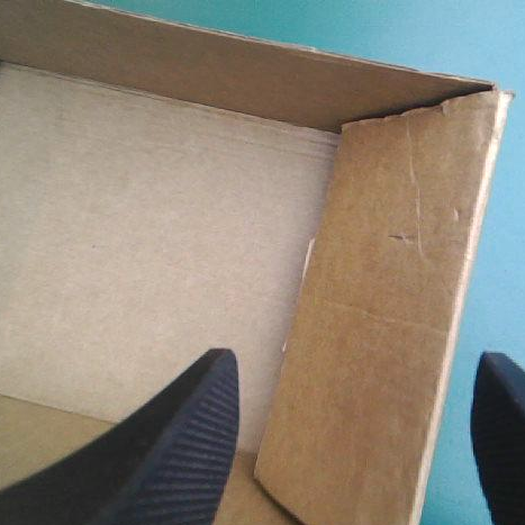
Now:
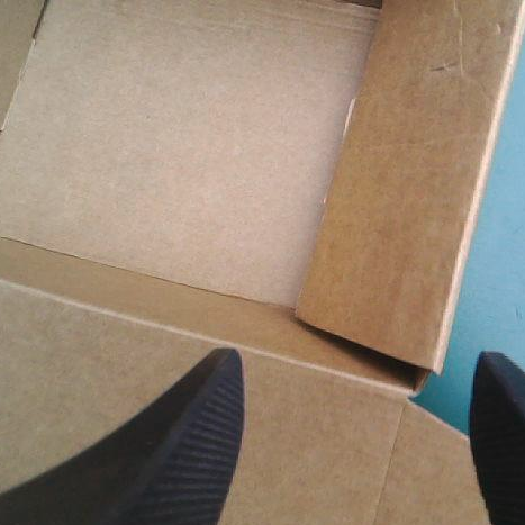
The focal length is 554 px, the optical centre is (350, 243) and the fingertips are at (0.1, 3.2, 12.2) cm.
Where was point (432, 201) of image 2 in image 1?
[393, 393]
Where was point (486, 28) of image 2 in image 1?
[443, 209]
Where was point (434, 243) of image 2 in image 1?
[396, 444]
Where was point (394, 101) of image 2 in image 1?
[352, 257]
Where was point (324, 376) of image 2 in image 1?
out of view
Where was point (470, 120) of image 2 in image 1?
[430, 311]
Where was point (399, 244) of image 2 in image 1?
[360, 431]
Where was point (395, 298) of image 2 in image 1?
[356, 496]
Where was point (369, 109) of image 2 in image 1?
[327, 257]
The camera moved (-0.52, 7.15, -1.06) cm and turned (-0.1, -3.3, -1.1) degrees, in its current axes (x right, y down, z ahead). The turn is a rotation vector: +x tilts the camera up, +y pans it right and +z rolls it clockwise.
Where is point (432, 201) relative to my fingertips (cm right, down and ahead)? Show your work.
Same point in image 1: (393, 393)
Lens distortion: small
Without the rotation = (393, 393) rotated by (0.1, 3.3, 1.1) degrees = (422, 394)
Disparity in y = 394 − 201 = 193 px
Pixels from centre = 394 − 243 = 151 px
Depth = (focal length × move down − pixels from centre × move ahead) ÷ disparity = (554 × 7.15 − 151 × (-1.06)) ÷ 193 = (3961.1 − (-160.06)) ÷ 193 = 4121.16 ÷ 193 = 21.4 cm
Right of the camera = (x − centre x) × depth ÷ focal length = (432 − 350) × 21.4 ÷ 554 = 3.2 cm
Down from the camera = (y − centre y) × depth ÷ focal length = (201 − 243) × 21.4 ÷ 554 = -1.6 cm
From the fingertips = (right, down, depth) − fingertips = (3.2, -1.6, 21.4) − (0.1, 3.2, 12.2) = (3.1, -4.8, 9.2) cm
Is that point where the fingertips would close? no
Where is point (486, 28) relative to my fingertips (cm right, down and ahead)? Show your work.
Same point in image 1: (443, 209)
Lens distortion: small
Without the rotation = (443, 209) rotated by (0.1, 3.3, 1.1) degrees = (477, 210)
Disparity in y = 210 − 28 = 182 px
Pixels from centre = 210 − 243 = -33 px
Depth = (focal length × move down − pixels from centre × move ahead) ÷ disparity = (554 × 7.15 − (-33) × (-1.06)) ÷ 182 = (3961.1 − 34.98) ÷ 182 = 3926.12 ÷ 182 = 21.6 cm
Right of the camera = (x − centre x) × depth ÷ focal length = (486 − 350) × 21.6 ÷ 554 = 5.3 cm
Down from the camera = (y − centre y) × depth ÷ focal length = (28 − 243) × 21.6 ÷ 554 = -8.4 cm
From the fingertips = (right, down, depth) − fingertips = (5.3, -8.4, 21.6) − (0.1, 3.2, 12.2) = (5.2, -11.6, 9.4) cm
Is that point where the fingertips would close? no
